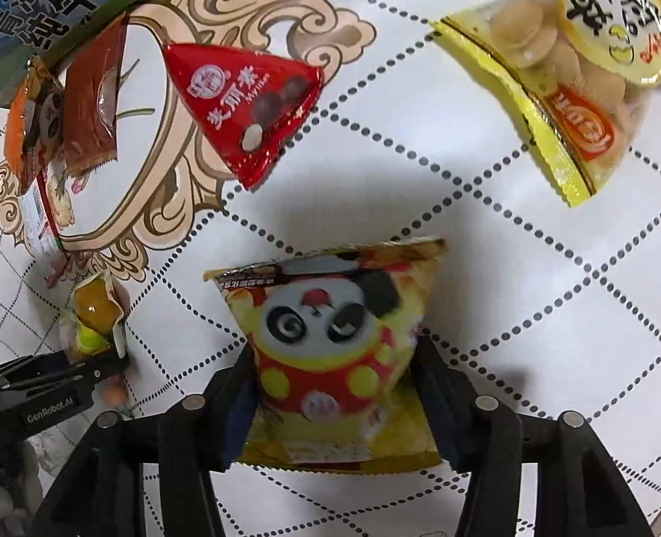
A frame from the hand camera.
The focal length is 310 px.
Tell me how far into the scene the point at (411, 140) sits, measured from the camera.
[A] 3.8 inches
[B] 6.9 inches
A
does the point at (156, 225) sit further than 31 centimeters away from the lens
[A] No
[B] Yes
A
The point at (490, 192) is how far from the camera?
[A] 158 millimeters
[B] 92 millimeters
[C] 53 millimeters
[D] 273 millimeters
B
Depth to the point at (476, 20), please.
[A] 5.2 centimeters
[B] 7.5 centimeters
B
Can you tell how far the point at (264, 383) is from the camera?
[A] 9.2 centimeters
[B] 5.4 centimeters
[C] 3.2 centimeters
A
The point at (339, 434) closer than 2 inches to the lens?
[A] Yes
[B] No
B
